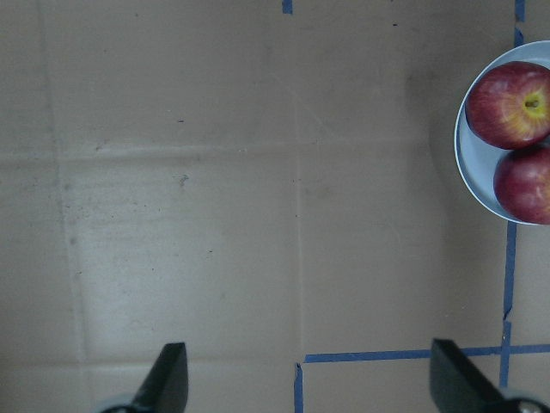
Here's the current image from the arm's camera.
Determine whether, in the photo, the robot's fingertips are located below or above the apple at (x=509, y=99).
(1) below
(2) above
(1) below
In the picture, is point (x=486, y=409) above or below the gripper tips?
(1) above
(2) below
(2) below
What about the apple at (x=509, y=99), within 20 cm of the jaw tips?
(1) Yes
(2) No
(2) No
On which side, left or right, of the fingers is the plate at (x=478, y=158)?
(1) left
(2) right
(2) right
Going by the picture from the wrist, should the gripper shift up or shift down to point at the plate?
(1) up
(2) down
(1) up
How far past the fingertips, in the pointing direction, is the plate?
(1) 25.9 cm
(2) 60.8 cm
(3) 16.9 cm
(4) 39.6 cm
(1) 25.9 cm
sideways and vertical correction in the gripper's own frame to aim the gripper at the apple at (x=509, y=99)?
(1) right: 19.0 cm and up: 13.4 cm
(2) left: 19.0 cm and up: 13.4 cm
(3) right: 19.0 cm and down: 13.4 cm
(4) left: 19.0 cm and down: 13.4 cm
(1) right: 19.0 cm and up: 13.4 cm
